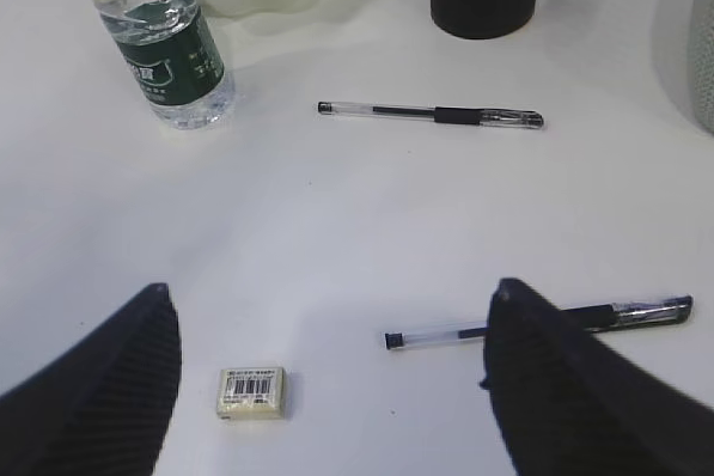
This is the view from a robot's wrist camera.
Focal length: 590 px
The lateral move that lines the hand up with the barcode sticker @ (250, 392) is 3.6 cm to the left.
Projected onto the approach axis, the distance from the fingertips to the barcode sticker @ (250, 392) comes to 11.9 cm.
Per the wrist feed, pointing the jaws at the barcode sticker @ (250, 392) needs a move down.
